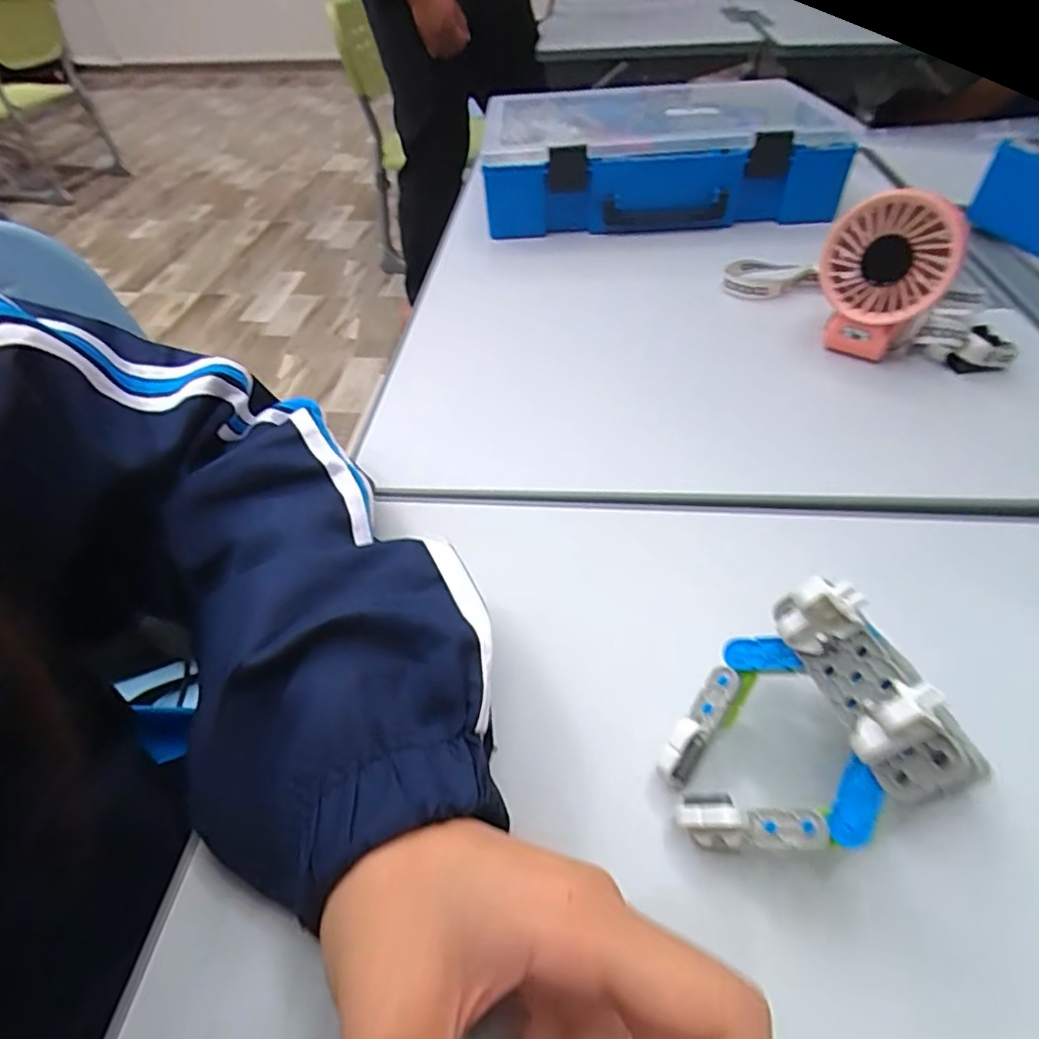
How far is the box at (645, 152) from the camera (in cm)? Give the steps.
Edge pixels: (479, 168), (857, 149)
Physical size ≈ 43.1 cm
Size in pixels = √((857 − 479)² + (168 − 149)²) = 378 px
Focal length ≈ 600 px
Distance from the camera = focal length × physical size ÷ size in pixels = 600 × 43.1 ÷ 378 = 68.4 cm
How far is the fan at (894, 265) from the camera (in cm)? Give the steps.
Edge pixels: (882, 192), (882, 360)
Physical size ≈ 11.5 cm
Size in pixels = 360 − 192 = 168 px
Distance from the camera = focal length × physical size ÷ size in pixels = 600 × 11.5 ÷ 168 = 41.1 cm
